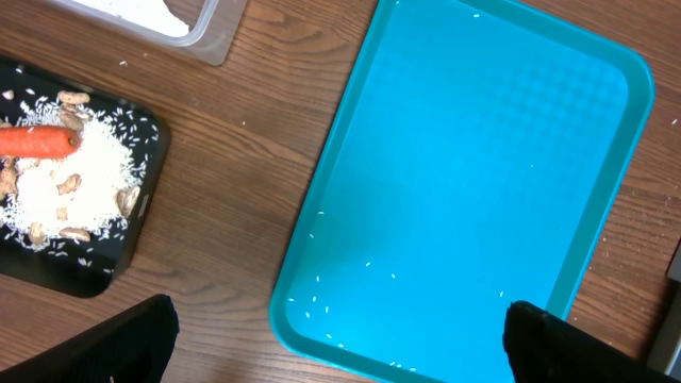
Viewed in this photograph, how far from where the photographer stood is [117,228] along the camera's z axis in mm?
346

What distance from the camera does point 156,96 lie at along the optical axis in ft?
1.12

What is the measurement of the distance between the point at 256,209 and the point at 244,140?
71 millimetres

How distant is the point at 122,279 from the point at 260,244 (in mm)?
146

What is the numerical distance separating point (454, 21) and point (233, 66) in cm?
22.9

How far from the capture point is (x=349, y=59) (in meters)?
0.35

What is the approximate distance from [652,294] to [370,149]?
1.188ft

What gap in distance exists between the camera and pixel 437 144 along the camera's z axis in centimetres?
35.9

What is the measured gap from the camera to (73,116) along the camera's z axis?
33.2cm

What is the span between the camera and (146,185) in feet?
1.08

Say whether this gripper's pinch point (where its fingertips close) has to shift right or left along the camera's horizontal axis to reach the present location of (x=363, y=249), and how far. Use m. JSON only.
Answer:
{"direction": "right", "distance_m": 0.024}

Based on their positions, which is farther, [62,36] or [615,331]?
[615,331]

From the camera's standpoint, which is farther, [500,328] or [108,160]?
[500,328]

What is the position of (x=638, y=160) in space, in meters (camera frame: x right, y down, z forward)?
(0.327, -0.035, 0.376)

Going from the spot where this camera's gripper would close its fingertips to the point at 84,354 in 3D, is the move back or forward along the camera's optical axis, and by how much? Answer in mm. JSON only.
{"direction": "back", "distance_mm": 32}

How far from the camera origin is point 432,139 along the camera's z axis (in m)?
0.36

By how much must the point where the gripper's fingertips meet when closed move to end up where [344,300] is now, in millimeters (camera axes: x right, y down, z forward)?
(4, 80, 269)

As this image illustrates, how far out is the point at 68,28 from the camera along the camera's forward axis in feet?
1.09

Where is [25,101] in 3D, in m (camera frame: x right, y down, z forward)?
(-0.306, -0.088, 0.331)

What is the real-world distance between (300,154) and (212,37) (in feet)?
0.43

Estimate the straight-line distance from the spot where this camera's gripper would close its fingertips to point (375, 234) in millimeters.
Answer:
269

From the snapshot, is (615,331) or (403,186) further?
(615,331)

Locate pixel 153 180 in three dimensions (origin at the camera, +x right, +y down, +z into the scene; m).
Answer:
(-0.186, -0.012, 0.341)

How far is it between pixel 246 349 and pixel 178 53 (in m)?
0.31

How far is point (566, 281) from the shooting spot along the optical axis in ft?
1.21
